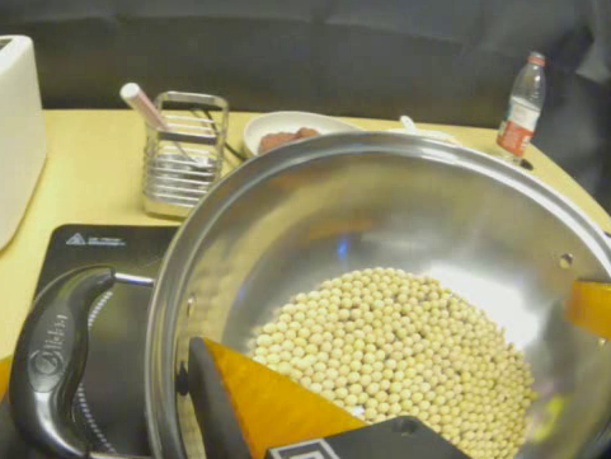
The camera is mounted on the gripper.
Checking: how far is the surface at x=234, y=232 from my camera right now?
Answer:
Around 0.191 m.
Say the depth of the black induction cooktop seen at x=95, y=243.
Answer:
About 0.280 m from the camera.
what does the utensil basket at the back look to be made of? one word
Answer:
Metal
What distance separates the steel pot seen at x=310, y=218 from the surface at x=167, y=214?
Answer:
Close to 0.217 m.
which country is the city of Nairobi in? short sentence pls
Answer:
Nairobi is in Kenya.
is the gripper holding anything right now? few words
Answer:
No, nothing held
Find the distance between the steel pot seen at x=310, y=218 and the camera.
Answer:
Its depth is about 0.233 m.
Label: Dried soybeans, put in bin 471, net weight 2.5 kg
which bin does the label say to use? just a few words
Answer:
Bin 471
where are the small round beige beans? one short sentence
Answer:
The beans are in the steel pot.
